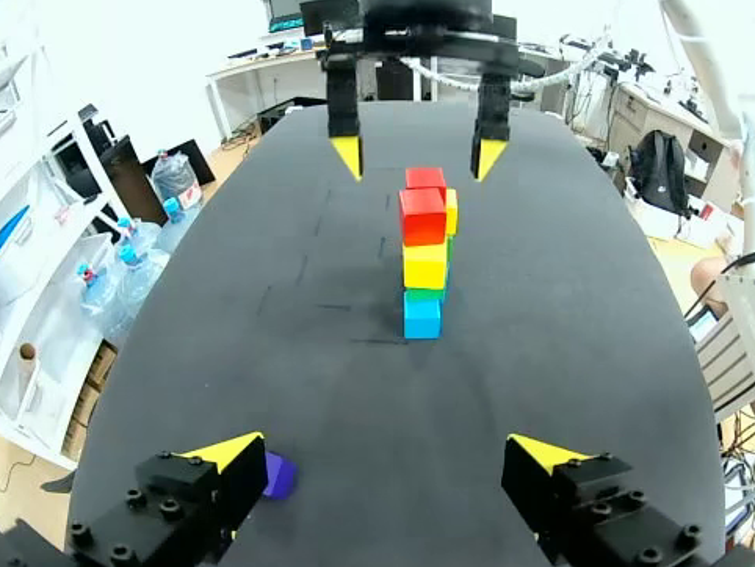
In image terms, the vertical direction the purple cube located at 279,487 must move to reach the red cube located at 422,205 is up.
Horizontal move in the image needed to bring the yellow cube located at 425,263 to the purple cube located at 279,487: left.
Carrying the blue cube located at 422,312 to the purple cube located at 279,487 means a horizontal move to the left in the frame.
